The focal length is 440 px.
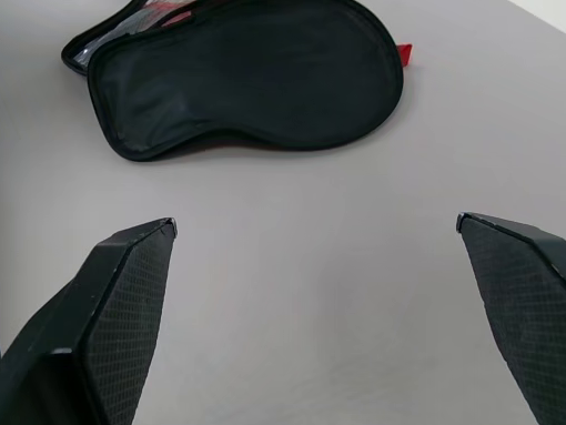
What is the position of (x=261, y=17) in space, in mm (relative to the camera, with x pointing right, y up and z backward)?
(-20, 181, -398)

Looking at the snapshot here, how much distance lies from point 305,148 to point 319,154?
0.038 ft

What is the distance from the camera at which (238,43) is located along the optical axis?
0.383 metres

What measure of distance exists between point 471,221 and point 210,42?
0.334 m

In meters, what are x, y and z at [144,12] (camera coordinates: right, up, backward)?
(-0.147, 0.213, -0.451)

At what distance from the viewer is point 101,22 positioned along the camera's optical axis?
44.6cm

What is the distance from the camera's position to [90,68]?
0.354 metres

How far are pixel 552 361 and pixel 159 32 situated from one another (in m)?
0.384

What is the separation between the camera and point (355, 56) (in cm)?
39.3

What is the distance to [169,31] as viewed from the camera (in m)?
0.376

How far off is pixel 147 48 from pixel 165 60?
2.2 centimetres

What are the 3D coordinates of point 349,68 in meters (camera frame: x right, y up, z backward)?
(0.059, 0.129, -0.387)

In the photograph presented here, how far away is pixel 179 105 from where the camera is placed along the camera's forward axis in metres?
0.347

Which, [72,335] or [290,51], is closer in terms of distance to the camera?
[72,335]

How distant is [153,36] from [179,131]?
102 mm

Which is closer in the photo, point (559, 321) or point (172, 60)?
point (559, 321)

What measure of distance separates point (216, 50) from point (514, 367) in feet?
1.163

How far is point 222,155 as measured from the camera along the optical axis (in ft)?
1.116

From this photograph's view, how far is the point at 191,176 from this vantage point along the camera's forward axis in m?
0.327

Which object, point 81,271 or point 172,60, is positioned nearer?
point 81,271

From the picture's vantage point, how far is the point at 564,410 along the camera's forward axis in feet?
0.228
